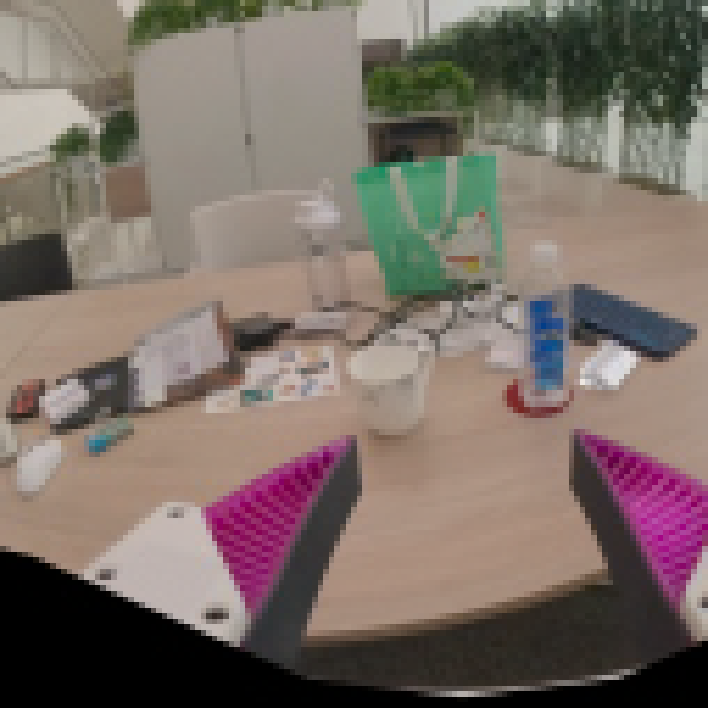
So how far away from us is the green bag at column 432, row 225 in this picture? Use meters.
Roughly 0.886 m from the viewpoint.
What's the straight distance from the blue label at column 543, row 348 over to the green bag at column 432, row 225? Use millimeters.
About 427 mm, straight-line.
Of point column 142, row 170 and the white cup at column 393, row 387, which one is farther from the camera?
The more distant is point column 142, row 170.
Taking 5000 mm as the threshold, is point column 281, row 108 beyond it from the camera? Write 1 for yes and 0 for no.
0
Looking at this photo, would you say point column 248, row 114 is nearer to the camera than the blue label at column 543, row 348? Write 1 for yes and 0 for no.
0
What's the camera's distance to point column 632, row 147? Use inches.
Its depth is about 112.0 in.
